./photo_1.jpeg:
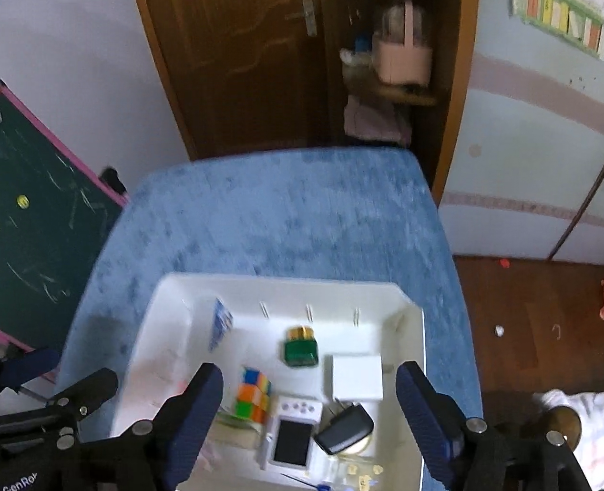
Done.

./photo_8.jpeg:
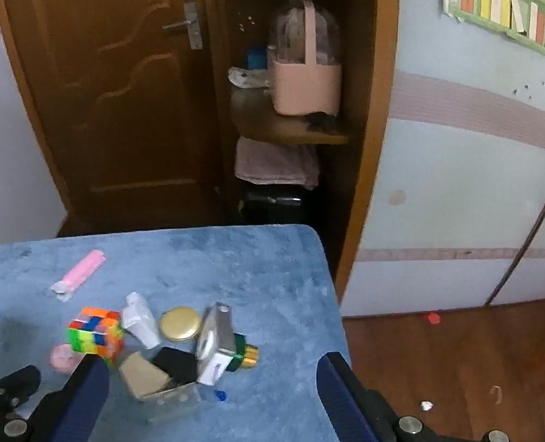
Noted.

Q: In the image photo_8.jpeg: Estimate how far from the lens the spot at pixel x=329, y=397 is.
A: 9.8 cm
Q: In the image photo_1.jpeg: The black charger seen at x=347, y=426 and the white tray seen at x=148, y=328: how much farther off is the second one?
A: 6.2 cm
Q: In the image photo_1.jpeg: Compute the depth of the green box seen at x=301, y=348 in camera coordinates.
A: 30.6 cm
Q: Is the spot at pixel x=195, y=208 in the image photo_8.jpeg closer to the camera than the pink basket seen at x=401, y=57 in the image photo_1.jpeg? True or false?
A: false
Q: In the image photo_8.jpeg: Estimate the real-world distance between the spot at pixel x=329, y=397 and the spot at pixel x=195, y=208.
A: 152.1 cm
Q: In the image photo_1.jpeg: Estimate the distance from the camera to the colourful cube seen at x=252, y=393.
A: 26.2 cm
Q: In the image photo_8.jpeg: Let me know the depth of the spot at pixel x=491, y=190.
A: 82.3 cm
